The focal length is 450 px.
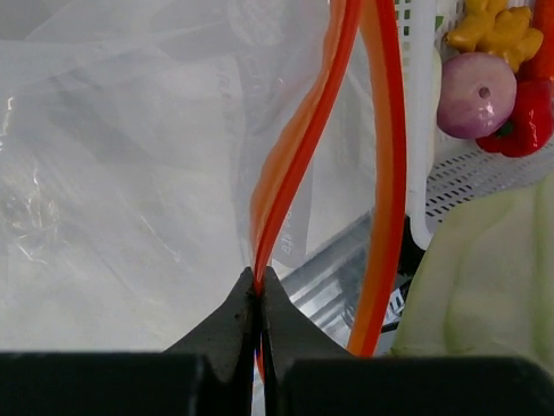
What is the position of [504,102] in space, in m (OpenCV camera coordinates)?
(0.208, -0.097, 0.414)

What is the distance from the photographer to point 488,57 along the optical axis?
1.364 ft

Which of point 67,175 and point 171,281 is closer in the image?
point 67,175

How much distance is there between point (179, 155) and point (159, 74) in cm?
5.8

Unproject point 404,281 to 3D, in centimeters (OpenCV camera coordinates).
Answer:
(13.8, 7.9, 48.9)

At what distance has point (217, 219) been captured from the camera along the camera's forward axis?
358 mm

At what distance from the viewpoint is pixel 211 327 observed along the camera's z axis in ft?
0.306

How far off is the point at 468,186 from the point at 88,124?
353mm

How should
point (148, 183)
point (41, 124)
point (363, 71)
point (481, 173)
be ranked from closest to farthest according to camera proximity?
point (41, 124)
point (148, 183)
point (363, 71)
point (481, 173)

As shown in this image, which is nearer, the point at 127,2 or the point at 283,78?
the point at 127,2

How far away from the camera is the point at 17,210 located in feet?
0.900

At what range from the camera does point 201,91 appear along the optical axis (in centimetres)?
31.8

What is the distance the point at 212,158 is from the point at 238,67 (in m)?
0.070

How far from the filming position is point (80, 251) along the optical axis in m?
0.304

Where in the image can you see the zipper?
(294, 160)

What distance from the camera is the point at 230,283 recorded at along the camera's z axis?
385mm

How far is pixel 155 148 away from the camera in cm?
31.2

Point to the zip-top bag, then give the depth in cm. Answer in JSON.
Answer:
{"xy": [100, 139], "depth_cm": 29.0}

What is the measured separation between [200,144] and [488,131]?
0.277 metres
